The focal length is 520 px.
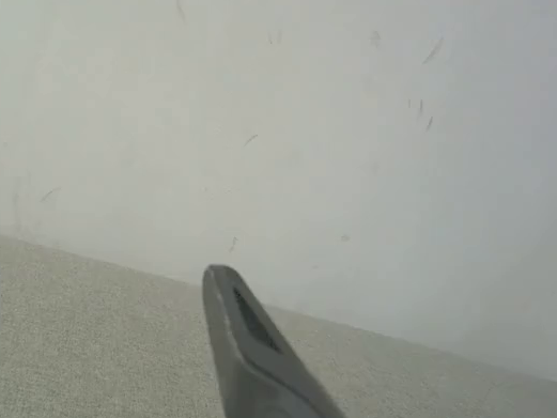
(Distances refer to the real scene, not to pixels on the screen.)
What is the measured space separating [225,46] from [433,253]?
14.69 inches

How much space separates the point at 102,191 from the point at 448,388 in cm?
40.9

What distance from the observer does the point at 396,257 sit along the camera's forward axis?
73.3 cm

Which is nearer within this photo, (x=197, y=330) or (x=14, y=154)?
(x=197, y=330)

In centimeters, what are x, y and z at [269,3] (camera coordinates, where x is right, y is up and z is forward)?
(-1.1, 21.3, 58.0)

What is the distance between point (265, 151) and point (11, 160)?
0.30 metres

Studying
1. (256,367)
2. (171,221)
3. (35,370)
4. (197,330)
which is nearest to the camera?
(256,367)

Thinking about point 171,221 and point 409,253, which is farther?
point 409,253

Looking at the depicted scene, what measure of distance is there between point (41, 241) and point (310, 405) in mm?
619

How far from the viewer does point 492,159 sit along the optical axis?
2.320 feet

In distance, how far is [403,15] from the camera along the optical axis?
0.62 m

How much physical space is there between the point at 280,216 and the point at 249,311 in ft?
1.91

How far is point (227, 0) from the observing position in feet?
1.86

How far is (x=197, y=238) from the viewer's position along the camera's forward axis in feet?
2.18

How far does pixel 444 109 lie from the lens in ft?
2.19

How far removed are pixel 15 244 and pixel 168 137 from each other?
0.764ft

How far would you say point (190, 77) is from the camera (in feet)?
1.93

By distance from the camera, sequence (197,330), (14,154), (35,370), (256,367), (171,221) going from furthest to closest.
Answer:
(171,221)
(14,154)
(197,330)
(35,370)
(256,367)

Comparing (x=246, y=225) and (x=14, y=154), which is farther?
(x=246, y=225)

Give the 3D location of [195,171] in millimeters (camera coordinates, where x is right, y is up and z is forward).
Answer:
(-98, 45, 630)

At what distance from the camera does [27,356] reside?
290mm

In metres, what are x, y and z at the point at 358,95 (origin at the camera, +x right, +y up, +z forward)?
(0.083, 0.125, 0.640)

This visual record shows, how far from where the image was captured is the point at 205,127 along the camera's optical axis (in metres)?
0.61
